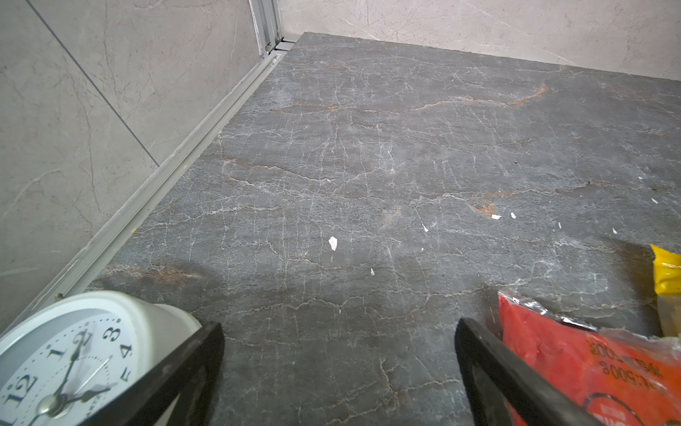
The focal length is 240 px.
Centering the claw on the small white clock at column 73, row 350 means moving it 116 mm left and 14 mm down.
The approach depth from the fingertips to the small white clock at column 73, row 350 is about 6 mm.
